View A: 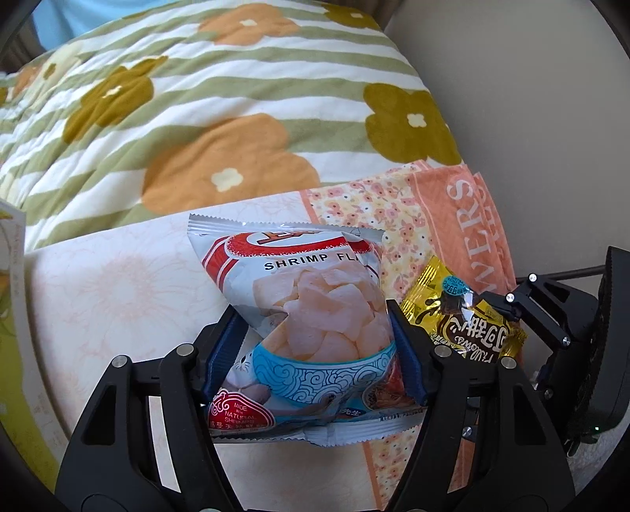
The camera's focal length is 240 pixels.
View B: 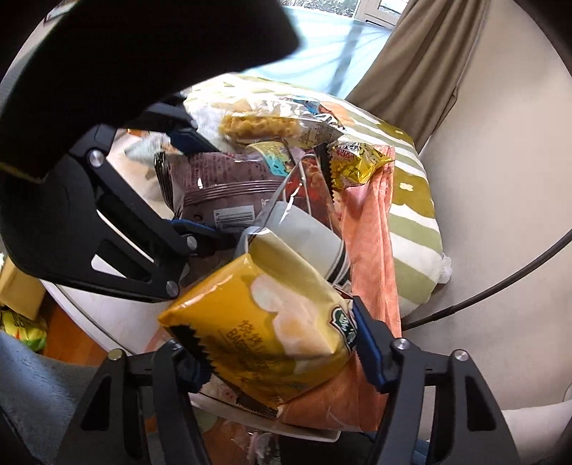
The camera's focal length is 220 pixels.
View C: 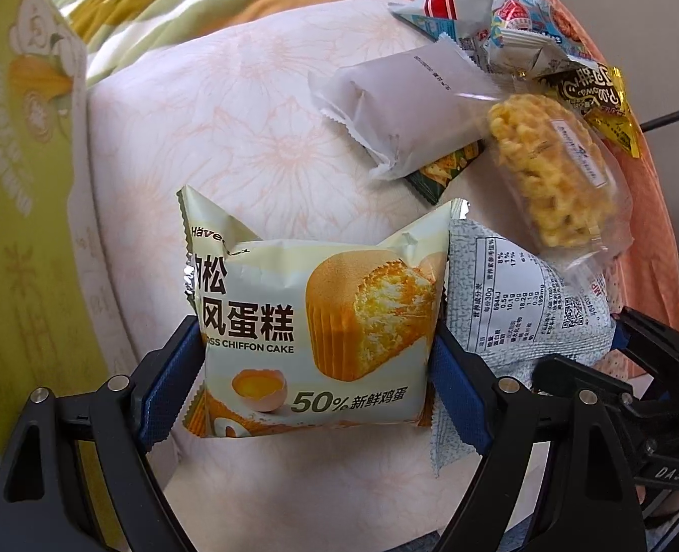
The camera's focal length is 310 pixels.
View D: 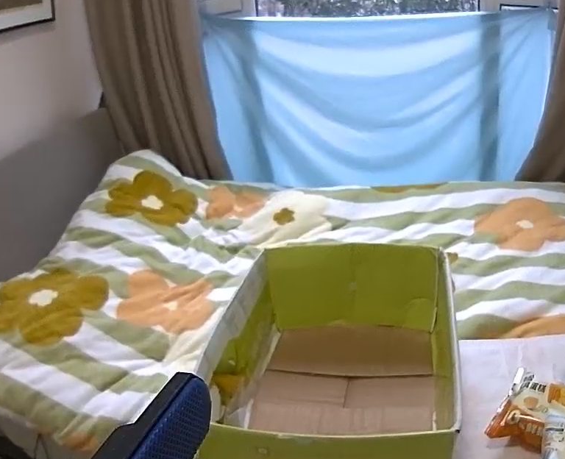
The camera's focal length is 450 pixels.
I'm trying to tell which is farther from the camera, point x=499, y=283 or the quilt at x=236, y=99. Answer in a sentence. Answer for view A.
Given point x=499, y=283 and the quilt at x=236, y=99, the farther one from the lens is the quilt at x=236, y=99.
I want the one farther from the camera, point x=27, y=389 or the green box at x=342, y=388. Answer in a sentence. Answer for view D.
Between point x=27, y=389 and the green box at x=342, y=388, the more distant from the lens is point x=27, y=389.
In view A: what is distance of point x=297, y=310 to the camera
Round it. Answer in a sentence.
The camera depth at point x=297, y=310 is 8 cm.
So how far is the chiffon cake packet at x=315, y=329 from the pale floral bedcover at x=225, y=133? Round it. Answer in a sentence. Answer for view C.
The direct distance between the chiffon cake packet at x=315, y=329 and the pale floral bedcover at x=225, y=133 works out to 14 cm.
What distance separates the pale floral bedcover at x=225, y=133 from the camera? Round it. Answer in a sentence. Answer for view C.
From where the picture was taken, the pale floral bedcover at x=225, y=133 is about 17 cm away.
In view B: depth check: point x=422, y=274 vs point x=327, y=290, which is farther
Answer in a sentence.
Between point x=422, y=274 and point x=327, y=290, the more distant from the lens is point x=422, y=274.
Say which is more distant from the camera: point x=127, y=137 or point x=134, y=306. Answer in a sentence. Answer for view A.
Between point x=127, y=137 and point x=134, y=306, the greater distance from the camera belongs to point x=127, y=137.
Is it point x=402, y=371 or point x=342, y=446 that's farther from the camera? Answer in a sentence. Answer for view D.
Of the two, point x=402, y=371 and point x=342, y=446, the farther is point x=402, y=371.
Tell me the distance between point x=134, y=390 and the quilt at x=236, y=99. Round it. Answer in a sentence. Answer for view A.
The straight-line distance between point x=134, y=390 and the quilt at x=236, y=99 is 52 cm.
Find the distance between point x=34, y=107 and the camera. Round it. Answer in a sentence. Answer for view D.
The distance between the lens and point x=34, y=107 is 145 cm.
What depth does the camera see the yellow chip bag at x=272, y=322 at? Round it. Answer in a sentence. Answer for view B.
The yellow chip bag at x=272, y=322 appears at a camera distance of 8 cm.
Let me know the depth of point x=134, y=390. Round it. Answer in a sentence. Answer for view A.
The estimated depth of point x=134, y=390 from the camera is 6 cm.
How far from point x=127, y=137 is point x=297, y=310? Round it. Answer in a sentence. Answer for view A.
Point x=297, y=310 and point x=127, y=137 sit about 51 cm from each other.
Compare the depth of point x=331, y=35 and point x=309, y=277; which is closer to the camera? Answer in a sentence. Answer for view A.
Of point x=331, y=35 and point x=309, y=277, the shallower in depth is point x=309, y=277.
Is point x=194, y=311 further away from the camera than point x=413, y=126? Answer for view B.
No
